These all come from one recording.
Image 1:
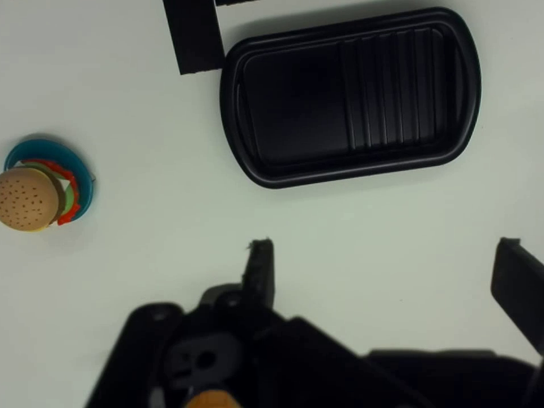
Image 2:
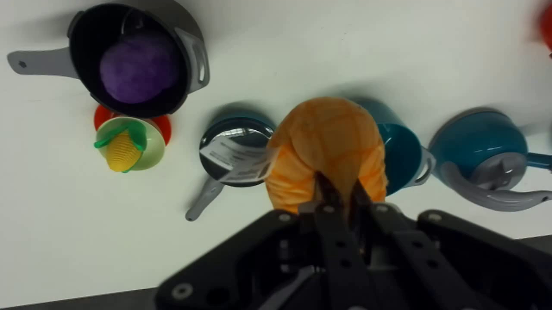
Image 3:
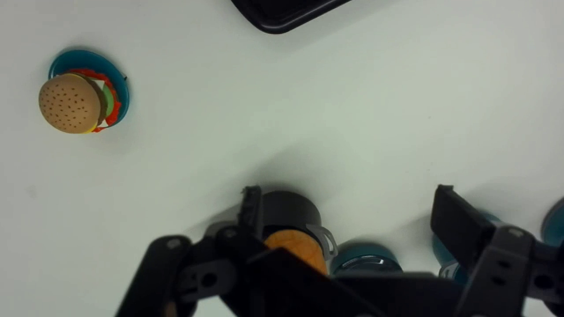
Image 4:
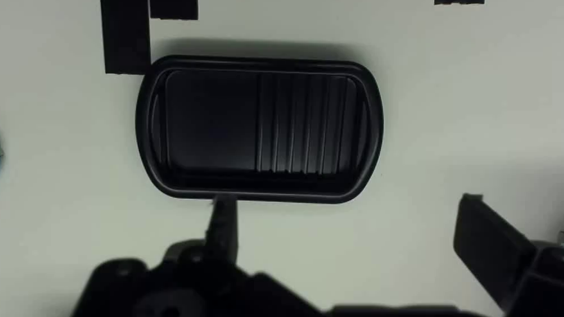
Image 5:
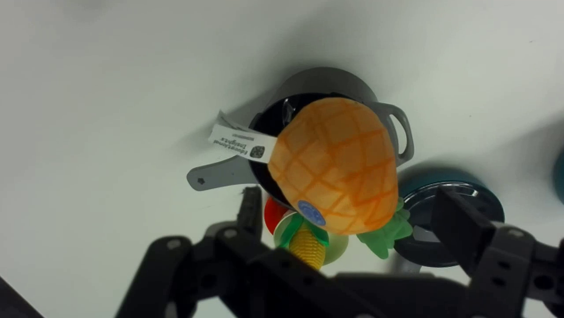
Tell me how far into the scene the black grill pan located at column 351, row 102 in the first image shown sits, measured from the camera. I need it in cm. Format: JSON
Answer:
{"answer_cm": 43.5}
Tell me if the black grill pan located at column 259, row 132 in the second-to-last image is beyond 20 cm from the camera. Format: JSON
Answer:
{"answer": true}
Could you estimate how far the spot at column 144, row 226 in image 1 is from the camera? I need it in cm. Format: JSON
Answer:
{"answer_cm": 50.4}
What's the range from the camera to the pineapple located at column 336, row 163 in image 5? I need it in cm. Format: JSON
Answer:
{"answer_cm": 18.3}
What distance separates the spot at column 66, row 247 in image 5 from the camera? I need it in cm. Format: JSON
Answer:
{"answer_cm": 45.9}
